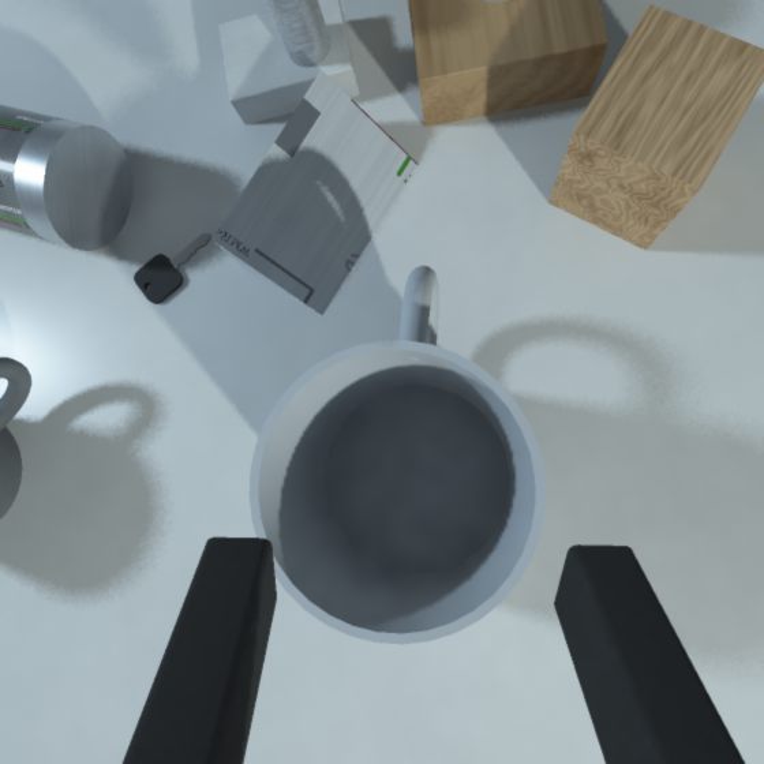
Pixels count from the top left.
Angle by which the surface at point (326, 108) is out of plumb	49°
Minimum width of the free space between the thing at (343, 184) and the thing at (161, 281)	1.0 inches
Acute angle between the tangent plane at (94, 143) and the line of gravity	0°
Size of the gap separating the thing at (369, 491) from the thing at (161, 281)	4.3 inches
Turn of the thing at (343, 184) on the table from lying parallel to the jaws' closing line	59°
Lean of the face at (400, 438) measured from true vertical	90°
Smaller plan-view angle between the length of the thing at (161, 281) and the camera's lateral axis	39°
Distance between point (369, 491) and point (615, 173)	6.6 inches
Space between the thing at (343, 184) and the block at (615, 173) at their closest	2.6 inches
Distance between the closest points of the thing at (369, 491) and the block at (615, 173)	2.9 inches
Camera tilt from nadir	11°
